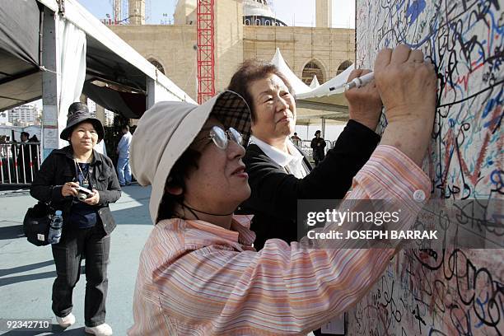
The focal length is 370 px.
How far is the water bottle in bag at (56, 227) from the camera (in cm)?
303.4
